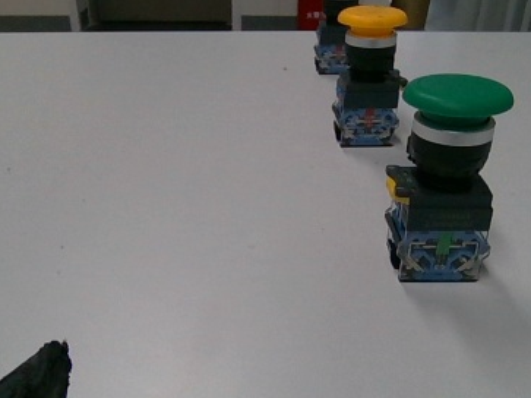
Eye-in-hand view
After going 6.4 in forward, am I still short of the yellow button at x=370, y=76?
(A) No (B) Yes
B

After going 2.2 in forward, am I still short of the green button at x=445, y=179?
(A) Yes (B) No
A

Tell me whether the yellow button at x=370, y=76 is left or right of the end effector.
(A) right (B) left
A

Is the gripper currently to the right of the green button at x=445, y=179, so that it must move left?
(A) No (B) Yes
A

